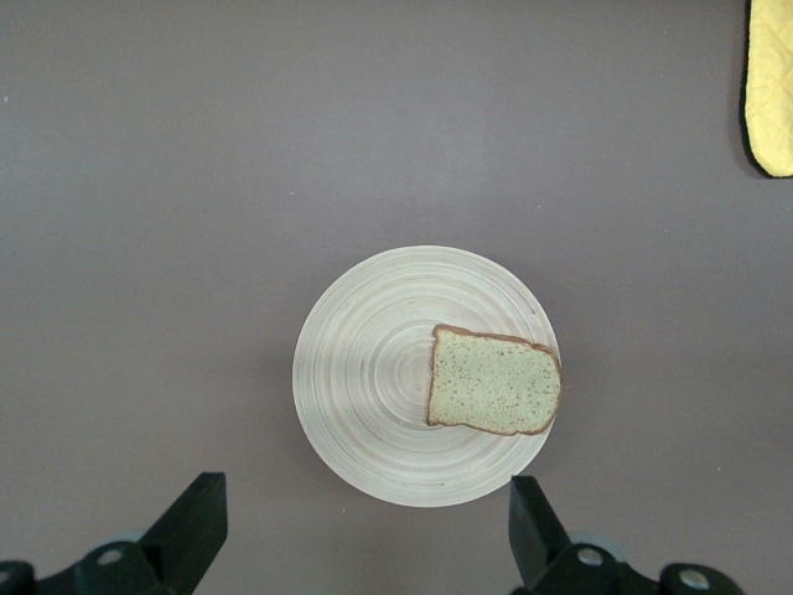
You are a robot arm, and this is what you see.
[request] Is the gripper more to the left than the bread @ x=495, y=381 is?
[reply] Yes
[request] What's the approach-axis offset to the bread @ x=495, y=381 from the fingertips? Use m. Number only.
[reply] 0.353
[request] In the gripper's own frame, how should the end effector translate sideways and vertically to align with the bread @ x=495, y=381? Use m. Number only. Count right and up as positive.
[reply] [0.112, -0.054]
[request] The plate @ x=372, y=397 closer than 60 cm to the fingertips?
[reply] Yes
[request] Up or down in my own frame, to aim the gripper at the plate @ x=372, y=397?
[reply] down
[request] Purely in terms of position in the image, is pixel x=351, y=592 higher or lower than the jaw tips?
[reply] Lower
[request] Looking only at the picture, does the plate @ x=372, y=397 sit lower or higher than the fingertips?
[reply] Higher
